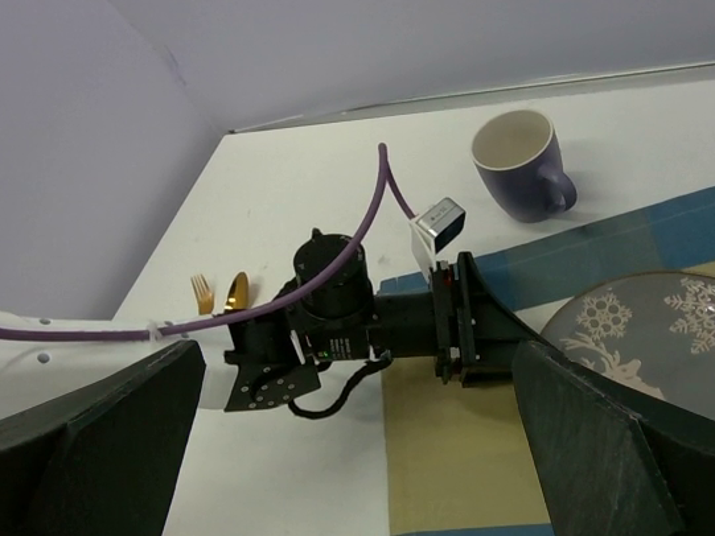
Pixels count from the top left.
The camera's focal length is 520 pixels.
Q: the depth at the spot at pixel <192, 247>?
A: 856 mm
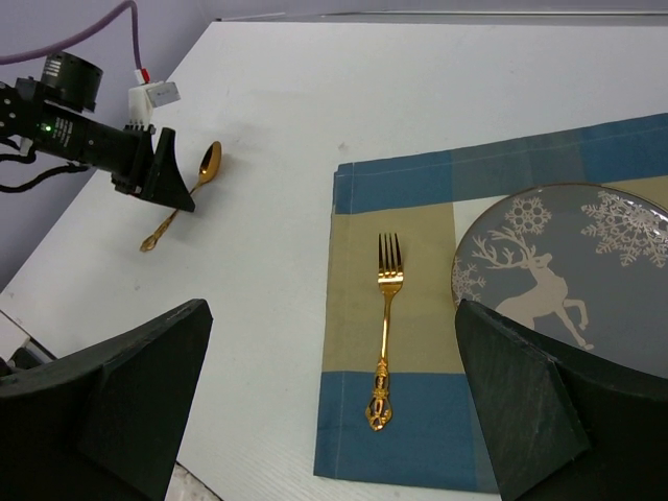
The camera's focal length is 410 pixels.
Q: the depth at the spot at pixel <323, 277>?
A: 486 mm
